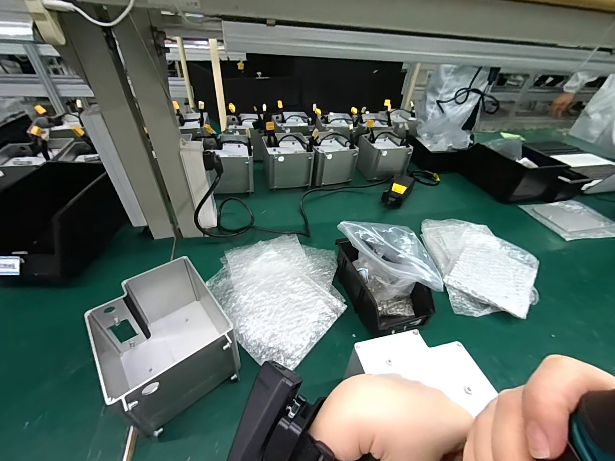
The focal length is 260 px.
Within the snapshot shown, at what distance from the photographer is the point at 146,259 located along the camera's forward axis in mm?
539

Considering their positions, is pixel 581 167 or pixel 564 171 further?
pixel 581 167

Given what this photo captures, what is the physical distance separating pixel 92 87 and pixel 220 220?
12.41 inches

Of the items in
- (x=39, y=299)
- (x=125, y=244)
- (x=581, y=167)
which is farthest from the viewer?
(x=581, y=167)

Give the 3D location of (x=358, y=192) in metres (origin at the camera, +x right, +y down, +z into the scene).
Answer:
(0.153, -0.114, 0.782)

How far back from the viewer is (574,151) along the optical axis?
1.108 meters

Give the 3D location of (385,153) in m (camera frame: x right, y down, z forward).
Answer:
(0.234, -0.229, 0.784)

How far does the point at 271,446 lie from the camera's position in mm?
166

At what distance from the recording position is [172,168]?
18.23 inches

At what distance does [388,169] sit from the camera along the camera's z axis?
813mm

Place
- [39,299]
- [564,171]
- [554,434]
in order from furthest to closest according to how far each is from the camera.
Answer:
[564,171]
[39,299]
[554,434]

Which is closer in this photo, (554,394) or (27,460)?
(554,394)

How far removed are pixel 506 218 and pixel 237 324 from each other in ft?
2.450

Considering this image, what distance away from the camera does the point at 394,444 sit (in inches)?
6.34

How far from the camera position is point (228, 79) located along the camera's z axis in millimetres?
1011

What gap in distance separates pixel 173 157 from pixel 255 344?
1.106 feet

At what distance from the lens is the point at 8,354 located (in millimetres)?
358

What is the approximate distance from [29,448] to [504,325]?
0.680 m

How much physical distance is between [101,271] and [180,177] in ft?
0.727

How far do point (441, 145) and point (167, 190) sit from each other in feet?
2.768

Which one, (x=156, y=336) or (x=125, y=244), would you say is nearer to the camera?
(x=156, y=336)

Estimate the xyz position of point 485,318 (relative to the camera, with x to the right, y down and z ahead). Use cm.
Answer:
(31.6, 15.6, 46.5)

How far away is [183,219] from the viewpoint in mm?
534
